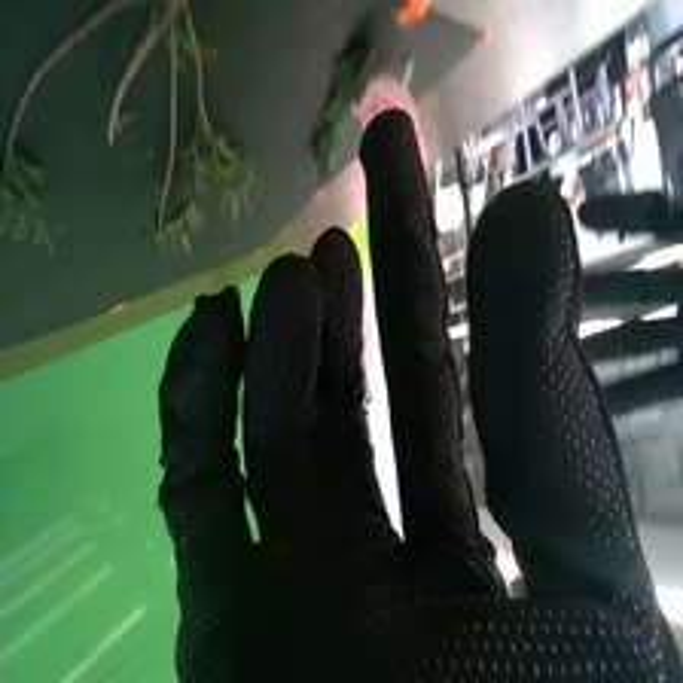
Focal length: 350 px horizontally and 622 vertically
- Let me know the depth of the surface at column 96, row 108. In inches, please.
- Roughly 4.7 in from the viewpoint.
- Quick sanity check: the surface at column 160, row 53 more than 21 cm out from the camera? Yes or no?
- no
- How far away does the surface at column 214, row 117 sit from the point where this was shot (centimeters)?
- The depth is 15.8 cm.
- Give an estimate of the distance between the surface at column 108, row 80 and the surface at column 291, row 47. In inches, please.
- Around 2.6 in.
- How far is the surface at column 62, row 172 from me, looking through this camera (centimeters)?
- Its depth is about 13.7 cm.
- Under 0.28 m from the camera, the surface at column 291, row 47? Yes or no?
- yes
